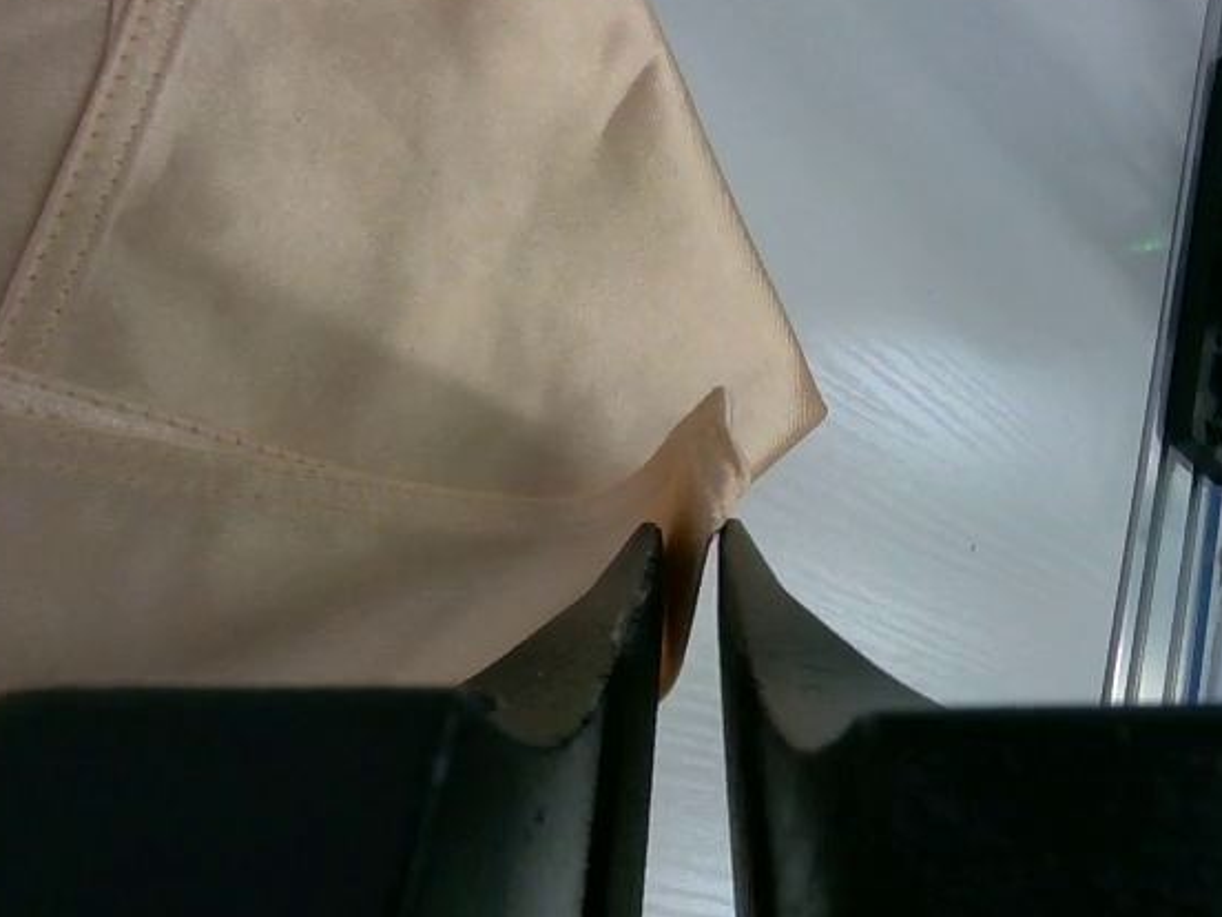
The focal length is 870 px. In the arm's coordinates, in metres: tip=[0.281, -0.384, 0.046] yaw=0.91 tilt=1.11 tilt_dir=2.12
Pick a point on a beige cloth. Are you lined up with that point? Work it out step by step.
Beige cloth: at (381, 306)
Spot straight below the gripper: (682, 539)
Gap right in the image ≈ -0.043 m
Gap up in the image ≈ 0.041 m
Image right, in the arm's axes = (cos(yaw), sin(yaw)) = (cos(0.91), sin(0.91)) = (0.614, 0.790)
Image up, in the arm's axes = (-sin(yaw), cos(yaw)) = (-0.790, 0.614)
Move = gap right × image right + gap up × image up = -0.043 × (0.614, 0.790) + 0.041 × (-0.790, 0.614) = (-0.059, -0.009) m
New position = tip + move = (0.281, -0.384) + (-0.059, -0.009) = (0.222, -0.393) m
Distance to move = √((-0.059)² + (-0.009)²) = 0.060 m
Lined up (within 0.02 m)? 0.060 ≥ 0.02, so no
